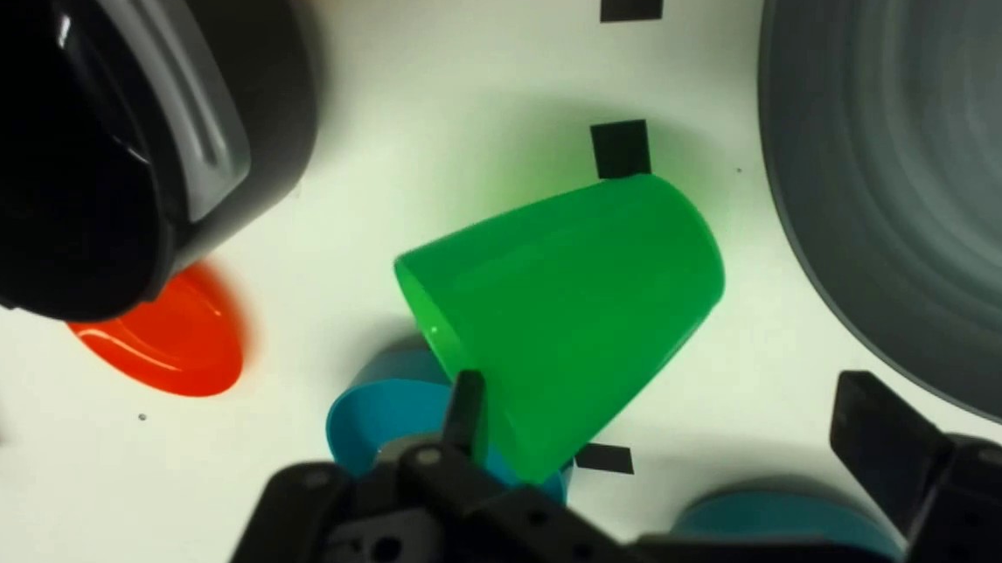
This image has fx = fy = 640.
Q: What's nearer the camera in this picture, the plate or the cup?
A: The cup.
Q: How wide must the gripper open to fit around the cup?
A: 2.5 in.
